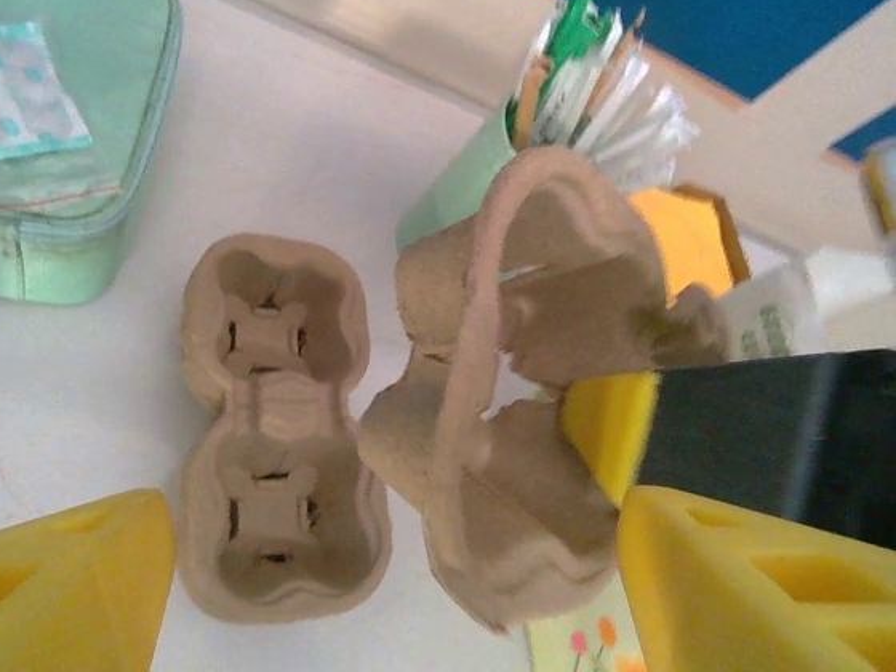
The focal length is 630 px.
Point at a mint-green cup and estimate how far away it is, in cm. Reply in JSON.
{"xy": [453, 199], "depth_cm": 46.1}
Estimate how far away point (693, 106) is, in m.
0.684
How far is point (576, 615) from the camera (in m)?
0.435
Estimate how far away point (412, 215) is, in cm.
52.1
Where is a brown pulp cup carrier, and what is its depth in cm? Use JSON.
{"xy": [285, 527], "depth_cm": 35.4}
